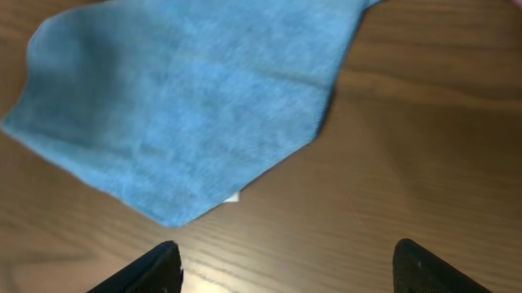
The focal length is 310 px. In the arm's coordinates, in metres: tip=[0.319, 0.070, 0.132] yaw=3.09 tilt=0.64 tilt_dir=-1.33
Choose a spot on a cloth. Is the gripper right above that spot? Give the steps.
Cloth: pixel (192, 106)
Going straight down, the gripper lands at: (322, 230)
Error right in the picture ≈ -0.111 m
Error up in the picture ≈ 0.103 m
Picture right, in the arm's axes = (cos(yaw), sin(yaw)) = (cos(3.09), sin(3.09)) = (-0.999, 0.052)
Picture up, in the arm's axes = (-sin(yaw), cos(yaw)) = (-0.052, -0.999)
Move = error right × picture right + error up × picture up = -0.111 × (-0.999, 0.052) + 0.103 × (-0.052, -0.999) = (0.106, -0.109) m
New position = tip + move = (0.319, 0.070) + (0.106, -0.109) = (0.425, -0.039) m
Distance to move = √(0.106² + (-0.109)²) = 0.152 m
Lined up (within 0.02 m)? 0.152 ≥ 0.02, so no
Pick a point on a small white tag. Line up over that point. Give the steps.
Small white tag: pixel (231, 199)
Going straight down, the gripper lands at: (322, 230)
Error right in the picture ≈ -0.074 m
Error up in the picture ≈ 0.023 m
Picture right, in the arm's axes = (cos(yaw), sin(yaw)) = (cos(3.09), sin(3.09)) = (-0.999, 0.052)
Picture up, in the arm's axes = (-sin(yaw), cos(yaw)) = (-0.052, -0.999)
Move = error right × picture right + error up × picture up = -0.074 × (-0.999, 0.052) + 0.023 × (-0.052, -0.999) = (0.073, -0.027) m
New position = tip + move = (0.319, 0.070) + (0.073, -0.027) = (0.392, 0.043) m
Distance to move = √(0.073² + (-0.027)²) = 0.078 m
Lined up before moving (within 0.02 m)? 0.078 ≥ 0.02, so no
